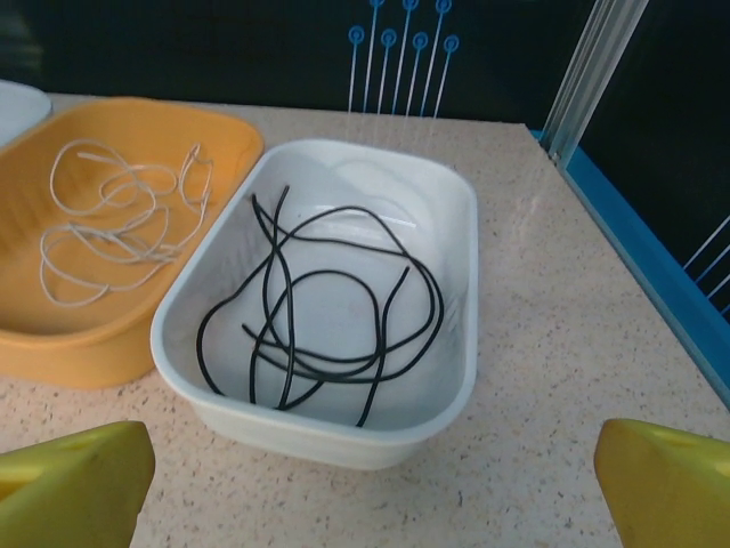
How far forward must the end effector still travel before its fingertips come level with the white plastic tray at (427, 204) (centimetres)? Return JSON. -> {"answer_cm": 29.1}
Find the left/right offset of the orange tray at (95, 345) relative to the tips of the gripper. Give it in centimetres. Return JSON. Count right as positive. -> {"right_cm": -13.1}
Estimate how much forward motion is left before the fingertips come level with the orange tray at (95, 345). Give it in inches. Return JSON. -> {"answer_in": 4.2}
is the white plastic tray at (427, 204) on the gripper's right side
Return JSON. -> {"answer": true}
